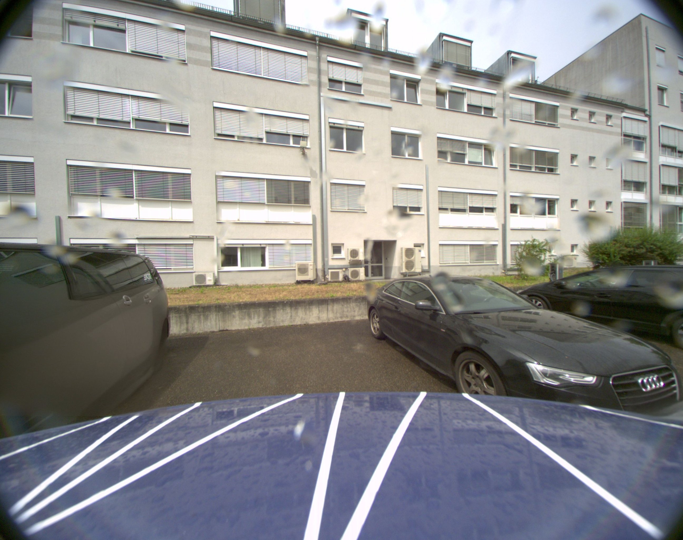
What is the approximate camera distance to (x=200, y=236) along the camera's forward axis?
34.6 ft

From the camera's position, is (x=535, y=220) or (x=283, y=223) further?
(x=535, y=220)

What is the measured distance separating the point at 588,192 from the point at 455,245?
11.5 metres

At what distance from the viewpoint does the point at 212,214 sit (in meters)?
10.6

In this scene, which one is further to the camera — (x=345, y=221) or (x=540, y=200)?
(x=540, y=200)

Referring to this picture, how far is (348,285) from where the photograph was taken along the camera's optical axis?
38.1 ft

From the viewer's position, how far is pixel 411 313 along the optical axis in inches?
152

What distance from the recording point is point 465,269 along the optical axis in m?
14.1

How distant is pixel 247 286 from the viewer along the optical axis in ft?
36.3

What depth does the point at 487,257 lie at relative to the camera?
18142 millimetres

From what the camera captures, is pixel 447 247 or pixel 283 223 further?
pixel 447 247

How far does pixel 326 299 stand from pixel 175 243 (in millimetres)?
7676

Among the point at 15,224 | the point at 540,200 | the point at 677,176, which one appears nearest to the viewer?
the point at 15,224

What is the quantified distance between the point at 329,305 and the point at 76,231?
10.8 m

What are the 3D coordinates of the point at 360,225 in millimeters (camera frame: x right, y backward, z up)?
(886, -12394, 2457)

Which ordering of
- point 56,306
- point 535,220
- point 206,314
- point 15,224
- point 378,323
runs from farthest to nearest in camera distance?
1. point 535,220
2. point 15,224
3. point 206,314
4. point 378,323
5. point 56,306

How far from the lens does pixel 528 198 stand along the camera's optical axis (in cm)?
1539

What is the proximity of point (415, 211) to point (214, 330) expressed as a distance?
13104mm

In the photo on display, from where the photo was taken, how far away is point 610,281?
600cm

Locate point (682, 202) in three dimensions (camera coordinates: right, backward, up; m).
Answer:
(27.56, -19.48, 5.69)

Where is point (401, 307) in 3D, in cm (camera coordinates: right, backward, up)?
(104, -423, -61)

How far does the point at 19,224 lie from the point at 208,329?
32.8ft

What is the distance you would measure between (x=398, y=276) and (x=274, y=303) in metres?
8.00
